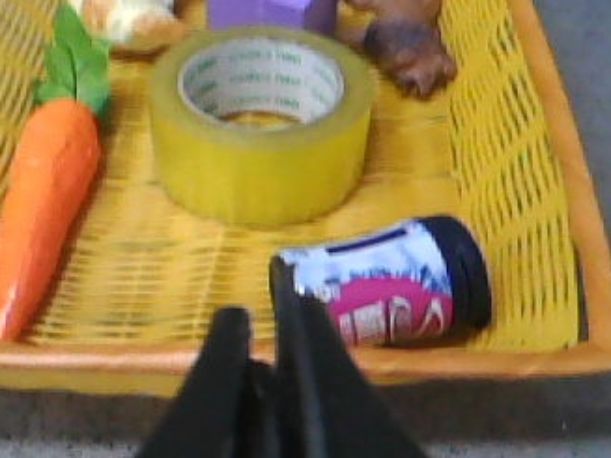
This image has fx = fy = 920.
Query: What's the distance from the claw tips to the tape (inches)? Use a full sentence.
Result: From the fingertips, the distance to the tape comes to 11.8 in.
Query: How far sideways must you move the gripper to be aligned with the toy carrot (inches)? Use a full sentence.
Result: Measured sideways from the fingers, the position of the toy carrot is 3.8 in left.
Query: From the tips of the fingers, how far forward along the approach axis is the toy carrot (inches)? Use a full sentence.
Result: For the fingertips to be even with the toy carrot, the arm must advance 11.9 in.
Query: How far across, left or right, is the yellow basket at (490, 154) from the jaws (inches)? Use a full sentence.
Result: The lateral move that lines the hand up with the yellow basket is 4.3 in right.
